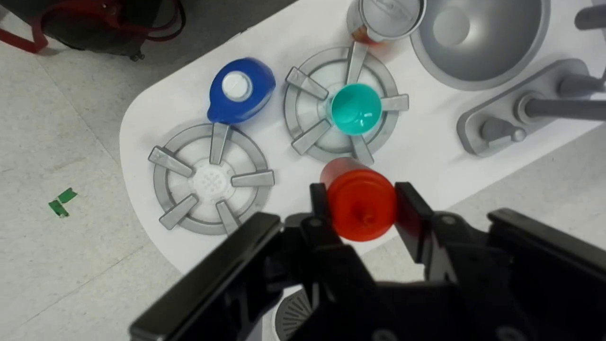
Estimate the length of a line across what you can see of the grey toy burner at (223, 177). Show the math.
True size ≈ 13.4 cm
Opposite edges: (155, 190), (269, 169)
Size in the image = √((269 − 155)² + (190 − 169)²) = 116 px
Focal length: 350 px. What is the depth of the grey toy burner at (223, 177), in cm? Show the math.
Depth = focal length × true size ÷ size in the image = 350 × 13.4 ÷ 116 = 40.4 cm
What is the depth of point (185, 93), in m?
0.389
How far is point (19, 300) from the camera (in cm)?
88.2
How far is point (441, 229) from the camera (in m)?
0.120
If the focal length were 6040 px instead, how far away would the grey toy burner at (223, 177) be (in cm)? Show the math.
Depth = focal length × true size ÷ size in the image = 6040 × 13.4 ÷ 116 = 697.7 cm
